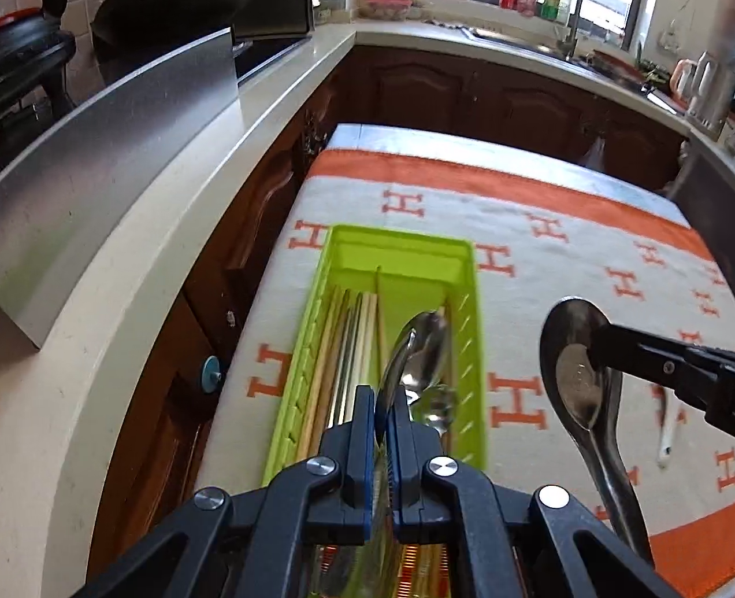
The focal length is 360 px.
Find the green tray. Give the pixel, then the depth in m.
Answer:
(466, 320), 0.251 m

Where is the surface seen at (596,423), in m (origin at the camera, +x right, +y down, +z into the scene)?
(0.103, 0.056, 0.129)

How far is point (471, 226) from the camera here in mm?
362

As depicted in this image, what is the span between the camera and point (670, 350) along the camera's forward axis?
0.321ft

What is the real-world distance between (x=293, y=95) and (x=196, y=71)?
146mm

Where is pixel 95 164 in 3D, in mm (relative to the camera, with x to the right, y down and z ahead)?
(-174, -87, 166)

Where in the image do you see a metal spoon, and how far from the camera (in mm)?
(576, 371), 136 mm

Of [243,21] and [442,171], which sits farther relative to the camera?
[243,21]

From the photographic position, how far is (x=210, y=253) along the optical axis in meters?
0.293

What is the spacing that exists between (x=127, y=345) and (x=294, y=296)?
0.491ft

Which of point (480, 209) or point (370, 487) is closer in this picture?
point (370, 487)

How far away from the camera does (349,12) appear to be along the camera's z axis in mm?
799

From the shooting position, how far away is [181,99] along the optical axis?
0.243 meters

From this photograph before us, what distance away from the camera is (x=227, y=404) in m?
0.228

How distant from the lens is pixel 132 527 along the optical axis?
17.6cm

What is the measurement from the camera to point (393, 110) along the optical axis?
2.887 feet

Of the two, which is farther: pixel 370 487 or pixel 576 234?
pixel 576 234

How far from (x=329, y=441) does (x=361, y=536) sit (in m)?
0.031

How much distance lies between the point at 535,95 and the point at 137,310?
40.01 inches
